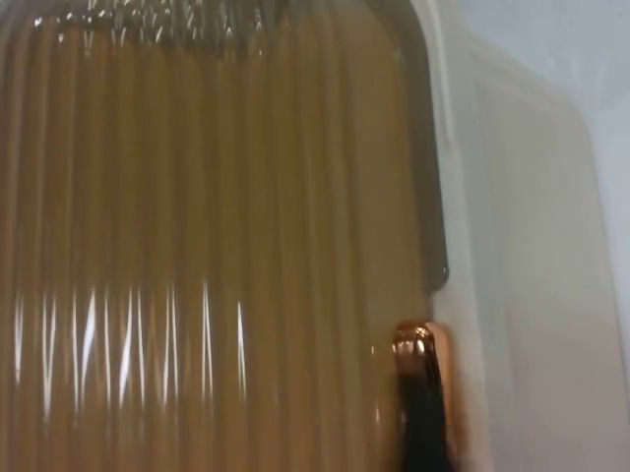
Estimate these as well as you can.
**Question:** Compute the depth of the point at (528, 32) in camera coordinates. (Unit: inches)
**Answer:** 11.8 inches.

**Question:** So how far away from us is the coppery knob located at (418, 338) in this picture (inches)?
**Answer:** 6.4 inches.

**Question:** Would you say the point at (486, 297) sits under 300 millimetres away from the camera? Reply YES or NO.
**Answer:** YES.

